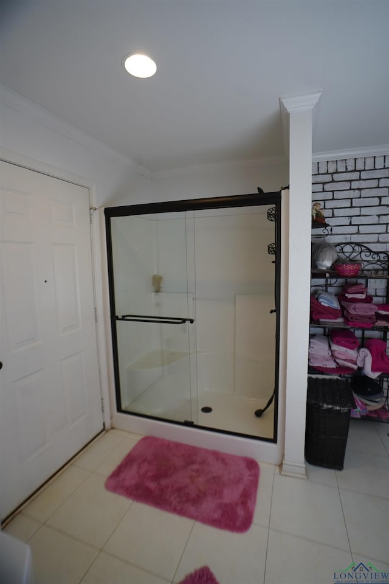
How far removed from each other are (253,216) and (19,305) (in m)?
1.99

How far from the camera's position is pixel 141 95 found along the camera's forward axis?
1531 millimetres

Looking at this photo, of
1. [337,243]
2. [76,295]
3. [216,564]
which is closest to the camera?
[216,564]

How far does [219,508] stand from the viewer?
5.25ft

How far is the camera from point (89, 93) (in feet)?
4.95

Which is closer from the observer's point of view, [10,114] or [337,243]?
[10,114]

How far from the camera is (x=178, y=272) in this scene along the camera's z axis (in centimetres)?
249

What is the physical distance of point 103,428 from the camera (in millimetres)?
2354

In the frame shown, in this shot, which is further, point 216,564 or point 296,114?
point 296,114

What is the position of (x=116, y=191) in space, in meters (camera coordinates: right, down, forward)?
(-0.69, -0.89, 2.41)

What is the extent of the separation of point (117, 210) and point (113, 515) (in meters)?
2.00

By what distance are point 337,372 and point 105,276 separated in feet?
6.66

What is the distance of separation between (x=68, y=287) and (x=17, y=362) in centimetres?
59

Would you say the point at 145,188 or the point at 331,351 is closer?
the point at 331,351

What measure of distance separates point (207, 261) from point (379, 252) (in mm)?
1520

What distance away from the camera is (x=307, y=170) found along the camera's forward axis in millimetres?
1618

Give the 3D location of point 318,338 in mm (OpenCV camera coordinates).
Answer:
(1080, 406, 2385)

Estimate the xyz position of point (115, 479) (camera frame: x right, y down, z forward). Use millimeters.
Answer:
(-528, 1257, 1831)

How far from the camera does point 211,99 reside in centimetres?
159

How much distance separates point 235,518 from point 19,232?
2054 mm

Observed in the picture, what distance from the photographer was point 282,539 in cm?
143

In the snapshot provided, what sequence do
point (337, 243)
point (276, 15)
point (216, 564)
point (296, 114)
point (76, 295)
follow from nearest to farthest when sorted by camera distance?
1. point (276, 15)
2. point (216, 564)
3. point (296, 114)
4. point (76, 295)
5. point (337, 243)

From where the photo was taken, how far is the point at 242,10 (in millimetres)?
1014
